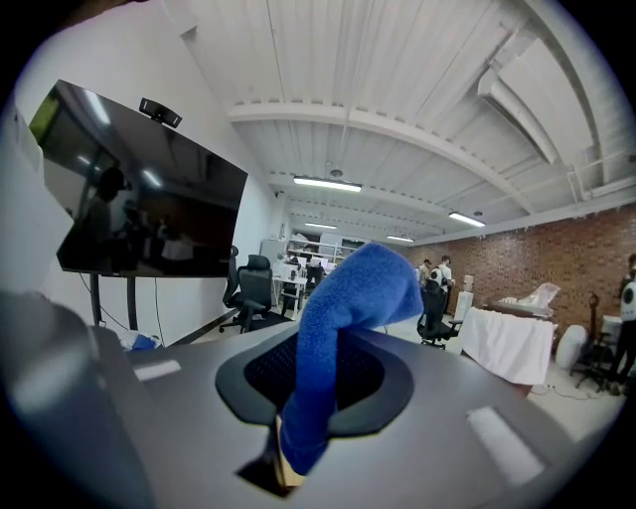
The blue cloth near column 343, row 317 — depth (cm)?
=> roughly 8.5 cm
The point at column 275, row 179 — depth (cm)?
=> roughly 298.6 cm
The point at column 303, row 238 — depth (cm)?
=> roughly 451.8 cm
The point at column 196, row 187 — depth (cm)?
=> roughly 61.7 cm
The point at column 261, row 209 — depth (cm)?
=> roughly 300.6 cm
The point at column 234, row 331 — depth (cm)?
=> roughly 177.4 cm
